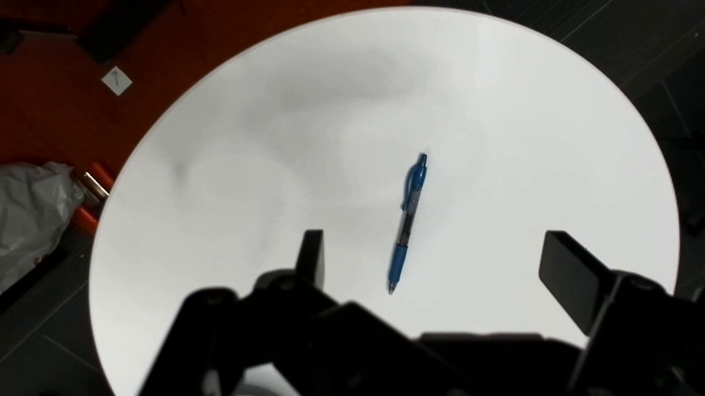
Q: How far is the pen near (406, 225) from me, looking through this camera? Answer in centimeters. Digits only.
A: 37.8
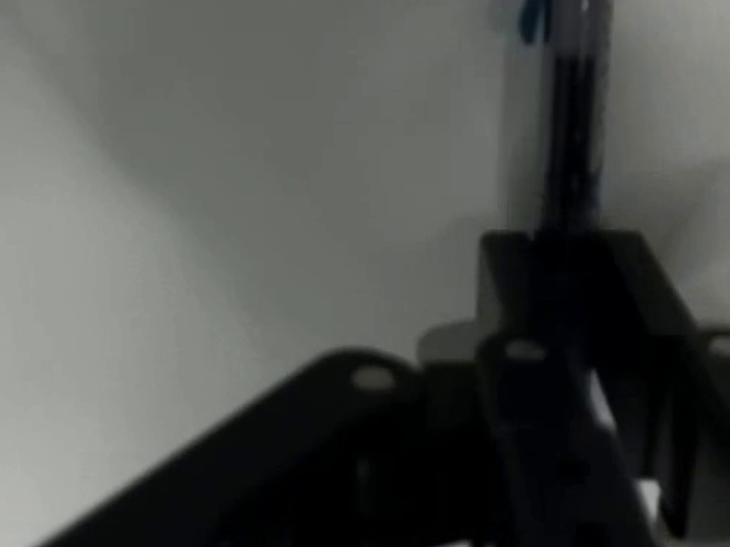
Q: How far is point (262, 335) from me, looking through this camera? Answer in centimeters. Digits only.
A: 18.9
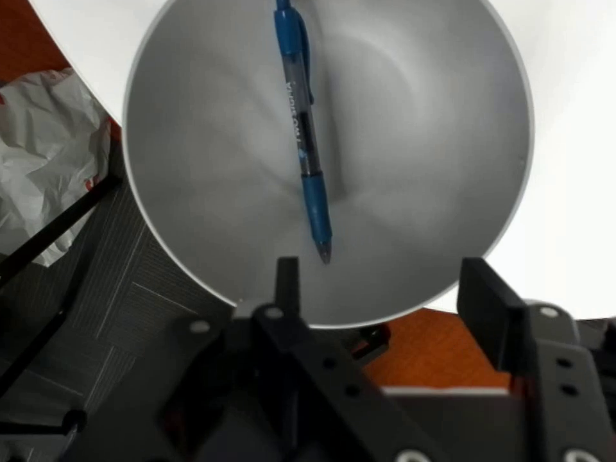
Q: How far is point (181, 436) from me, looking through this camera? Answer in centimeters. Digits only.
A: 9.3
